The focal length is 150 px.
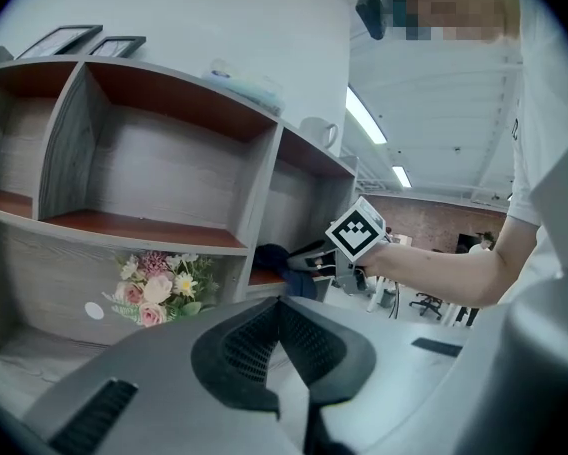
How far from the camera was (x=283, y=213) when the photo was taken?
413mm

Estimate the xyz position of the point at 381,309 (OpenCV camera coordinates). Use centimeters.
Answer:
(168.5, 143.2, 220.2)

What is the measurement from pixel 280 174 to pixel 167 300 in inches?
14.24

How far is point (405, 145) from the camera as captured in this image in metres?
2.195

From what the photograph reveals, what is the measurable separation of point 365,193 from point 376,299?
3899mm

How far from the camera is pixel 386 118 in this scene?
68.99 inches

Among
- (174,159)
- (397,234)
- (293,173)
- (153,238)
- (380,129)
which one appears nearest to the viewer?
(153,238)

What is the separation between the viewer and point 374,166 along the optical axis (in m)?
3.413

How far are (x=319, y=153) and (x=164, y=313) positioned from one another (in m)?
0.382

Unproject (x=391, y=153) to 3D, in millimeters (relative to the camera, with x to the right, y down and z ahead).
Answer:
(2299, -1542, 2614)

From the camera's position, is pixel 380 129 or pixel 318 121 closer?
pixel 318 121

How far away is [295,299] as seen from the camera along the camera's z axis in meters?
0.104

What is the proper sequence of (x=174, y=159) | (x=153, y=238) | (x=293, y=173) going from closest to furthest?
1. (x=153, y=238)
2. (x=174, y=159)
3. (x=293, y=173)

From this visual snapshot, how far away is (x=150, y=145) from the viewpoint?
20.1cm

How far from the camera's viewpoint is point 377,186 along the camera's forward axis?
4.374 metres

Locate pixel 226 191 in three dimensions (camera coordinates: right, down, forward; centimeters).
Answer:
(-12.6, -7.8, 31.0)

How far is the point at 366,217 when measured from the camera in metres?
0.207

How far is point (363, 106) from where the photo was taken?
126.9 centimetres

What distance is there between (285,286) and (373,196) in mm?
5668

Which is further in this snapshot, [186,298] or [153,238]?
[186,298]

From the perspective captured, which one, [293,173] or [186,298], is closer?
[186,298]

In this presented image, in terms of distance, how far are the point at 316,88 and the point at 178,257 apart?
623mm

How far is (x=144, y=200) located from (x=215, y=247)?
18.4 centimetres
